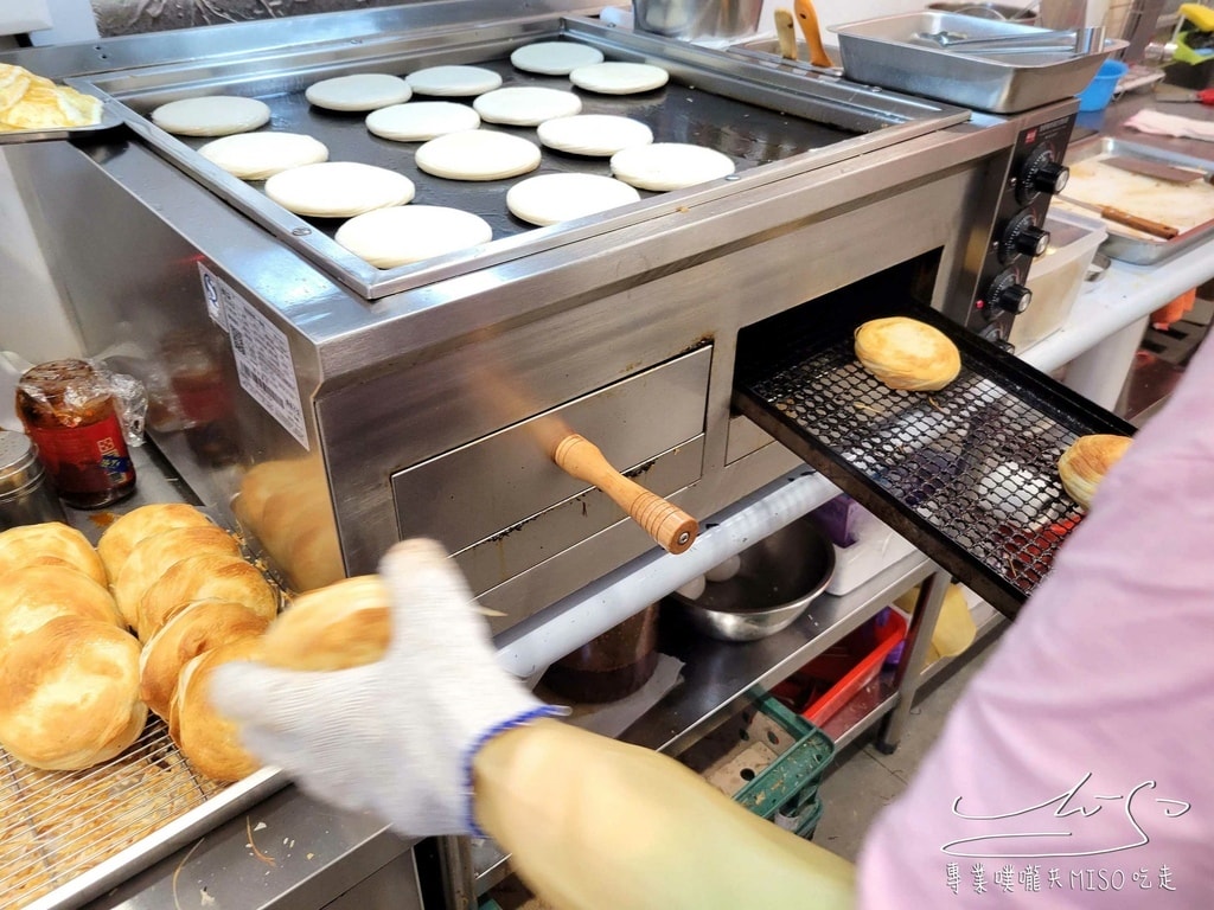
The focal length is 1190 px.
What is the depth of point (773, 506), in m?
1.122
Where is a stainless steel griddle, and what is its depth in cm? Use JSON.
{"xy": [672, 114], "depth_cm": 118.7}
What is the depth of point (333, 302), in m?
0.764
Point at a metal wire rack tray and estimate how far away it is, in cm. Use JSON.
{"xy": [926, 441], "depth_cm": 96.7}
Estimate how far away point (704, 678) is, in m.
1.307
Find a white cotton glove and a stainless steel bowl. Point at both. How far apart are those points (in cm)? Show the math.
White cotton glove: pixel (391, 705), depth ≈ 70.5 cm
Stainless steel bowl: pixel (765, 587), depth ≈ 147.0 cm
Difference in the image plane ≈ 32.5 cm
Depth difference = 147.0 - 70.5 = 76.5 cm
Distance = sqrt(difference in the image plane^2 + depth difference^2) = sqrt(32.5^2 + 76.5^2) = 83.1 cm
